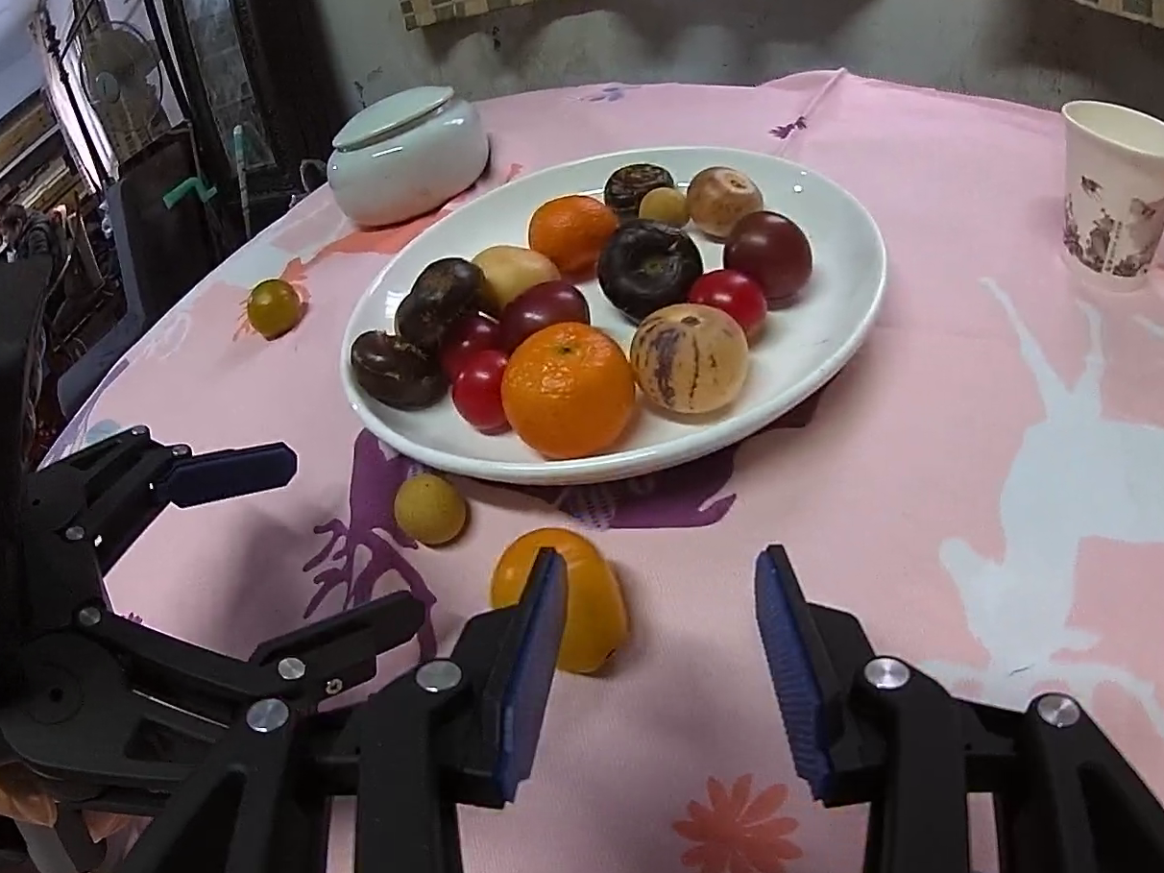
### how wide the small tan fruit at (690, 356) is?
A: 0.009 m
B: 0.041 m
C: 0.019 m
B: 0.041 m

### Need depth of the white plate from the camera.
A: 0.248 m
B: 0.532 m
A: 0.248 m

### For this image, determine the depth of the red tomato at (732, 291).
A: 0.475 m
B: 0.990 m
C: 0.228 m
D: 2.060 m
C: 0.228 m

